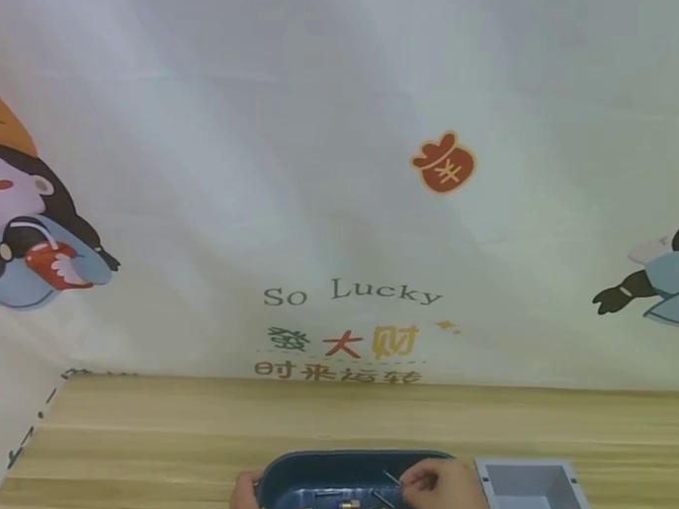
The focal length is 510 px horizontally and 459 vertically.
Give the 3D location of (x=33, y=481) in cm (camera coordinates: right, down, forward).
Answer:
(-37.8, 31.1, 60.9)

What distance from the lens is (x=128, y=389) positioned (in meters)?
0.745

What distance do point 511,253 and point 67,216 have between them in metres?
0.476

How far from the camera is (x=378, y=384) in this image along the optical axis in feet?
2.536

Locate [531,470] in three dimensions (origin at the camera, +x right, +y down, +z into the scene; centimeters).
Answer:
(22.9, 28.8, 61.6)

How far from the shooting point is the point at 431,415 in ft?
2.341

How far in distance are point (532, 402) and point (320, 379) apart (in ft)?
1.022

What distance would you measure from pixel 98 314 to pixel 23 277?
0.105m

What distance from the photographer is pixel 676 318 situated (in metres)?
0.629

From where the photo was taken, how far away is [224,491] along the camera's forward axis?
586 millimetres

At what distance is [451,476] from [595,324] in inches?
11.69

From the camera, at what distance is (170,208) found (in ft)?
1.701

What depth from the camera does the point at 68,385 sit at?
74.7 centimetres

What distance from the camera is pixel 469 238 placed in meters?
0.525

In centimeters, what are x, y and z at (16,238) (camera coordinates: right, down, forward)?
(-35.3, -1.9, 54.3)

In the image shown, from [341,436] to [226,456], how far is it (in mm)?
149

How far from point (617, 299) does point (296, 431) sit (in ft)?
1.437

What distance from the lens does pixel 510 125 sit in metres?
0.440
